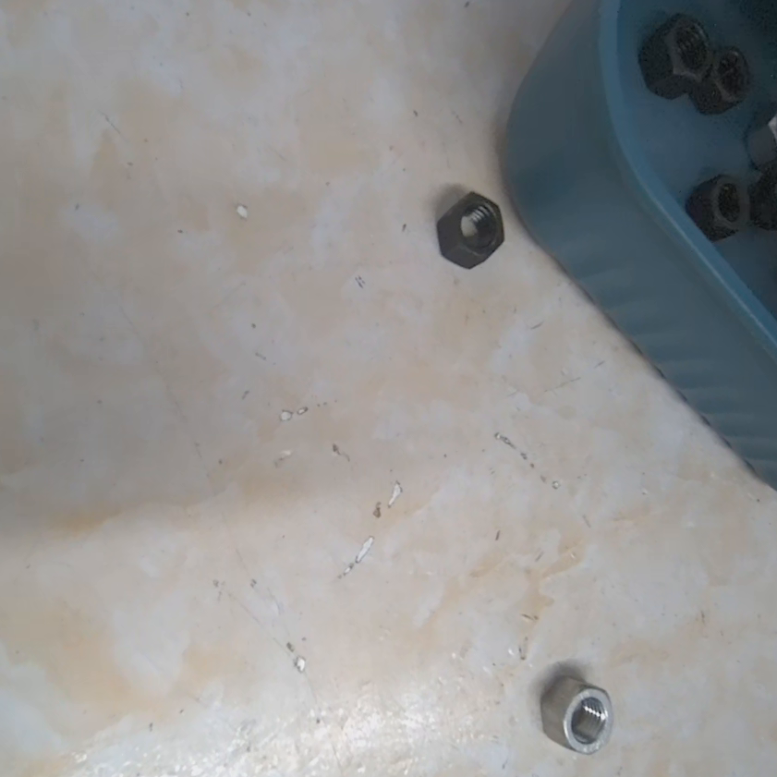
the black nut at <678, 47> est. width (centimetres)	3
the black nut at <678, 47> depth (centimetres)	25
